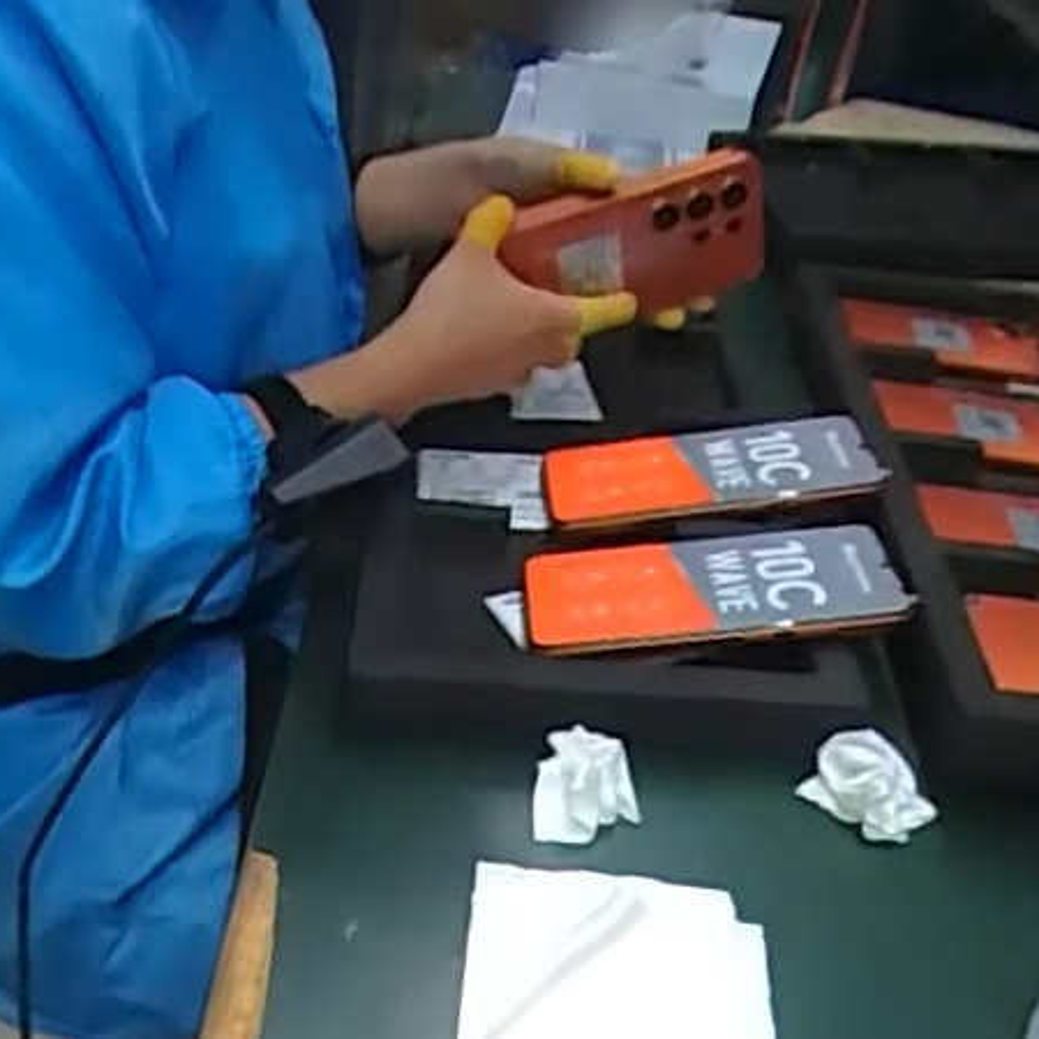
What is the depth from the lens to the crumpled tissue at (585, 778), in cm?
54.9
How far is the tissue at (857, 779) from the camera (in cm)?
56.2
